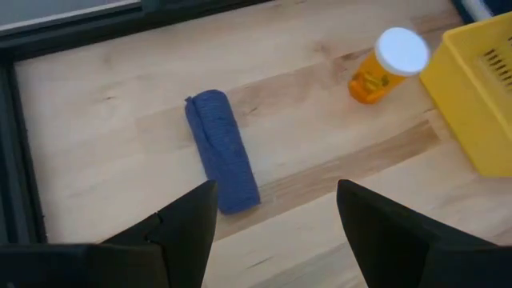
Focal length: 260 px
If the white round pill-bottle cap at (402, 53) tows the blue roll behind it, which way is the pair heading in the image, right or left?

right

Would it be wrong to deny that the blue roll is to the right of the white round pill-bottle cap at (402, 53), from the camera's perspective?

no

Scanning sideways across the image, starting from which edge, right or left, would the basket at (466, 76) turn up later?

left

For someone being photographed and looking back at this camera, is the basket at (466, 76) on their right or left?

left

